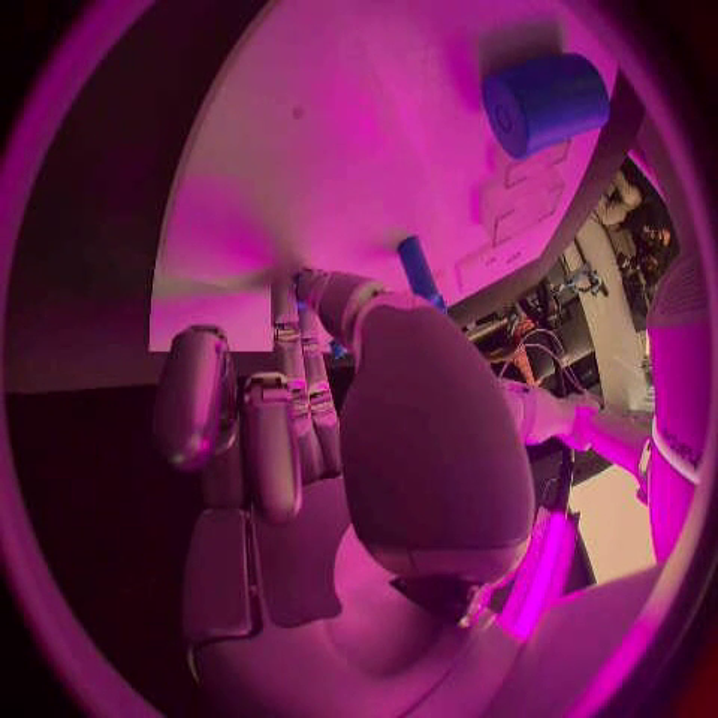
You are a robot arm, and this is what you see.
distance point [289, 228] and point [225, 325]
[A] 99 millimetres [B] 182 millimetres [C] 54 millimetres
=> [A] 99 millimetres
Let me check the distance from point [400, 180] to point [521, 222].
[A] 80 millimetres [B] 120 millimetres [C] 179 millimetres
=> [B] 120 millimetres
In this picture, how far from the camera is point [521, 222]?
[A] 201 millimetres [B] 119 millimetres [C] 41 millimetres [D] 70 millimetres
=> [B] 119 millimetres
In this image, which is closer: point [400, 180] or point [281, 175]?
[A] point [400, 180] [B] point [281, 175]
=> [B] point [281, 175]
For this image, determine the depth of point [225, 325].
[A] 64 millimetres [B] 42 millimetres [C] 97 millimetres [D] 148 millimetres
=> [D] 148 millimetres
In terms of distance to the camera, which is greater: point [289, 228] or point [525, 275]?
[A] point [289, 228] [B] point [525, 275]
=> [B] point [525, 275]
